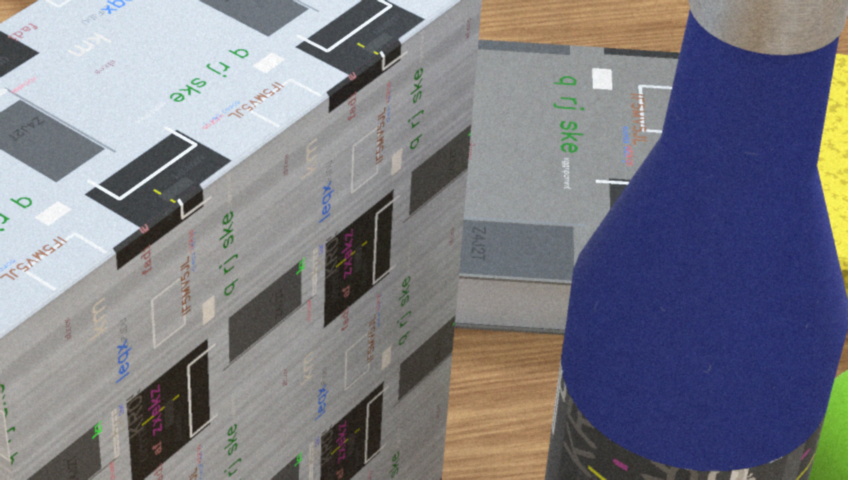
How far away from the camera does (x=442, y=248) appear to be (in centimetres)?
47.2

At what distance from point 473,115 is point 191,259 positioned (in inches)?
11.53

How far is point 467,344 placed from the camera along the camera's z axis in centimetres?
62.1

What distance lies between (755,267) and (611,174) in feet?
0.80

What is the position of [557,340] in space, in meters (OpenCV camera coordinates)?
(0.041, 0.031, 0.624)

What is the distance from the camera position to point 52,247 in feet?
1.19

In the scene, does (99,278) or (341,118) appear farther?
(341,118)

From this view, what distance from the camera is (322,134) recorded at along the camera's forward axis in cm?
40.4

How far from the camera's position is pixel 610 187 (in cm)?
64.5

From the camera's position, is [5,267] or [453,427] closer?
[5,267]

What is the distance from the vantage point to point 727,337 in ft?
1.35

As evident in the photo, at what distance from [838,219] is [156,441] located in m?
0.29

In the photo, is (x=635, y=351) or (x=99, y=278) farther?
(x=635, y=351)

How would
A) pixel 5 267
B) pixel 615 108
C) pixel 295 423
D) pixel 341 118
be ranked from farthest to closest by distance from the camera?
1. pixel 615 108
2. pixel 295 423
3. pixel 341 118
4. pixel 5 267

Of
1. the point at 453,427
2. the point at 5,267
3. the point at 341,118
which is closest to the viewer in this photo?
the point at 5,267

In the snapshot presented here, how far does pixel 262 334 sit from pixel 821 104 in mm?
122

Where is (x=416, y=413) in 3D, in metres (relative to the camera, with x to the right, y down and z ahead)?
(-0.002, 0.043, 0.503)

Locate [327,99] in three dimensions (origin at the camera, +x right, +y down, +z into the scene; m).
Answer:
(-0.019, -0.027, 0.399)

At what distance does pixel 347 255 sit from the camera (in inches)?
17.15

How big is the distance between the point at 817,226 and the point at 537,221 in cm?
22.2

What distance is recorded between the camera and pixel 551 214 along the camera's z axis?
63.4 cm

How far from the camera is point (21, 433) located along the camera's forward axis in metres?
0.36

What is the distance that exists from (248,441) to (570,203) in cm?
22.4
